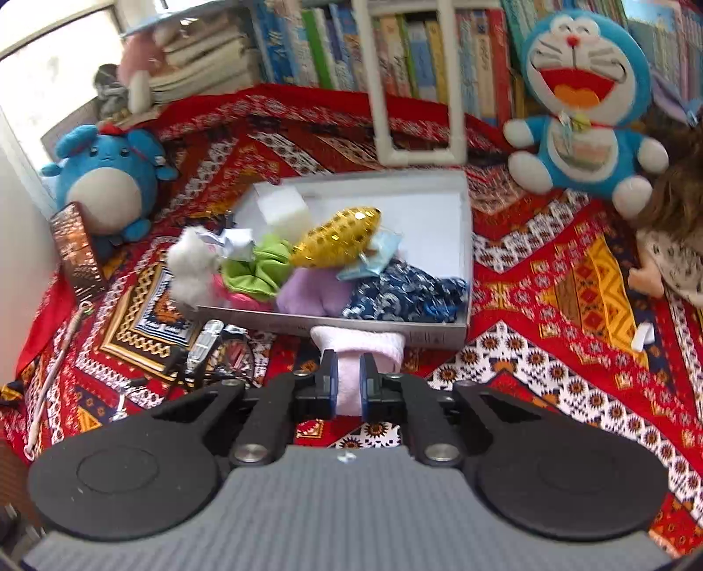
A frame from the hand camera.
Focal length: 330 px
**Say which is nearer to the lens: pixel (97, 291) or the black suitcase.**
not in this picture

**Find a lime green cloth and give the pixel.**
(259, 268)

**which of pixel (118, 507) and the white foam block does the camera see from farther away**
white foam block

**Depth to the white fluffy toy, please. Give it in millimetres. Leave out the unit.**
314

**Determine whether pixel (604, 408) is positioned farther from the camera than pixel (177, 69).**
no

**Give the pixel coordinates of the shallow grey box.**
(440, 336)

